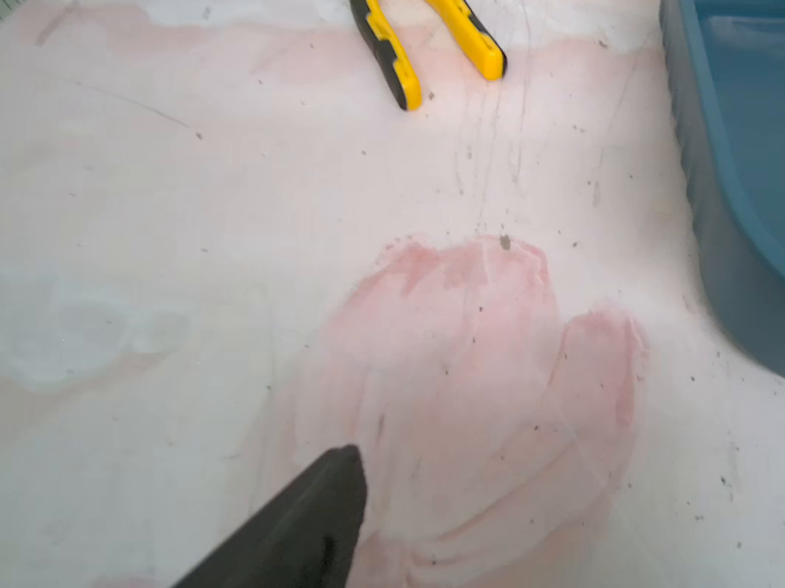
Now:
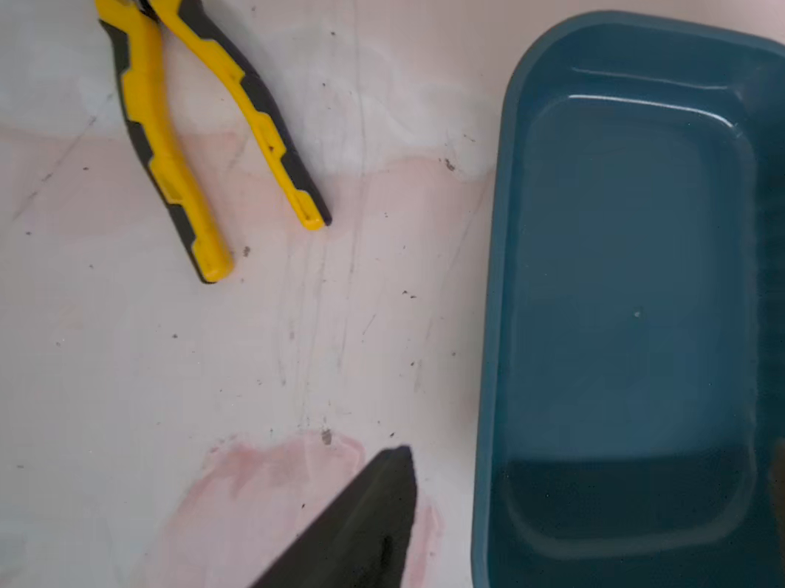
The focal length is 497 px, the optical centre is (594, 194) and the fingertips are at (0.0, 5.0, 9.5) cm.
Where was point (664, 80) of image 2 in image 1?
out of view
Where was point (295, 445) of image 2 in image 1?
[473, 248]
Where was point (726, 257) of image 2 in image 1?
out of view
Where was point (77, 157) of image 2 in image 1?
[307, 40]
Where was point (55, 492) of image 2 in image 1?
[233, 275]
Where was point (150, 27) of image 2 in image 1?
out of view
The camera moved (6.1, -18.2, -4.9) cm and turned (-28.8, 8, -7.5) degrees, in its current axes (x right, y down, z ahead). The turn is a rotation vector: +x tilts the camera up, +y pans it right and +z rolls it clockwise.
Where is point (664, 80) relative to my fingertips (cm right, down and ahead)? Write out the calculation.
Match in image 1: out of view, so can't triangulate
Depth ≈ 26.5 cm
Right of the camera ≈ 3.7 cm
Down from the camera ≈ -5.7 cm
From the fingertips = (right, down, depth) − fingertips = (3.7, -5.7, 26.5) − (0.0, 5.0, 9.5) = (3.7, -10.7, 17.0) cm
Between the fingers? no
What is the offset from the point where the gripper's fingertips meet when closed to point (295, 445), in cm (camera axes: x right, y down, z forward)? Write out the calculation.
Match in image 1: (473, 248)
Lens distortion: small
Without the rotation = (473, 248) rotated by (28.8, -8, 7.5) degrees = (392, -41)
Disparity in y = -41 − 445 = -486 px
Pixels from centre = -41 − 194 = -235 px
Depth = (focal length × move down − pixels from centre × move ahead) / disparity = (497 × (-18.2) − (-235) × (-4.9)) / (-486) = (-9045.4 − 1151.5) / (-486) = -10196.9 / (-486) = 21.0 cm
Right of the camera ≈ -12.6 cm
Down from the camera ≈ 10.0 cm
From the fingertips = (right, down, depth) − fingertips = (-12.6, 10.0, 21.0) − (0.0, 5.0, 9.5) = (-12.6, 5.0, 11.5) cm
Between the fingers? no
